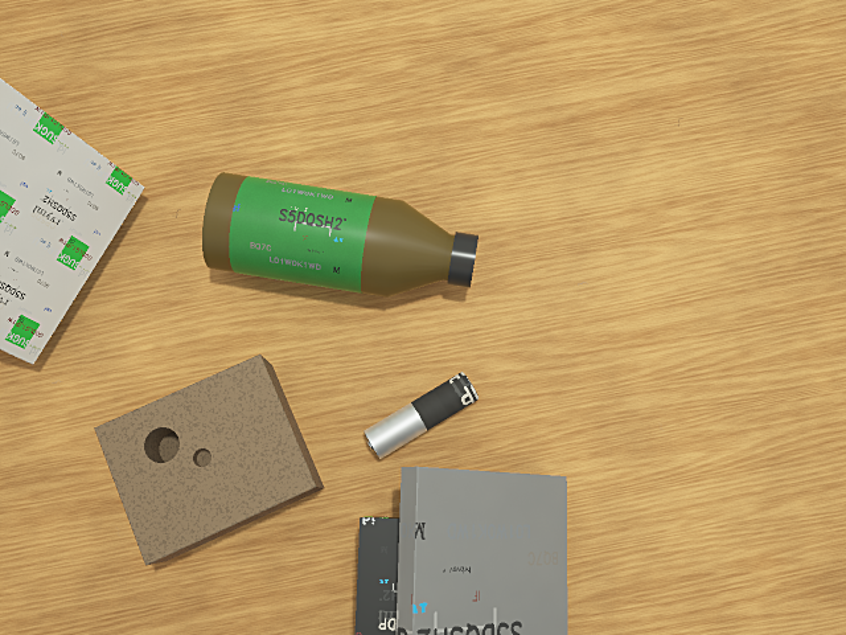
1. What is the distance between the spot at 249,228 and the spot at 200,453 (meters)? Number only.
0.123
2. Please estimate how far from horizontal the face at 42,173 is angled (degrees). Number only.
59
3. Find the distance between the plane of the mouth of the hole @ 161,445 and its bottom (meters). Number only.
0.026
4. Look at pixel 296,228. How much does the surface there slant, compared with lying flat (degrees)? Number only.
11
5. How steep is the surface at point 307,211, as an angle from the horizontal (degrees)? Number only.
12
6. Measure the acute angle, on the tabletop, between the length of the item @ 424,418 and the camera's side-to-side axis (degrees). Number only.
31
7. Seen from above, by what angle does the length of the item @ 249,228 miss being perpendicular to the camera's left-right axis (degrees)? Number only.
79
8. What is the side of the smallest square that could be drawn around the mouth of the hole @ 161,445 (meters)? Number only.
0.019
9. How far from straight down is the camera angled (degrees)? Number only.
12
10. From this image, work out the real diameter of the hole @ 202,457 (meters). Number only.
0.010
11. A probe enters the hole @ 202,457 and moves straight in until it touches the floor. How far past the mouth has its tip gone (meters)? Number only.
0.008
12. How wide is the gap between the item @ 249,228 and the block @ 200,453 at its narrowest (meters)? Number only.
0.045
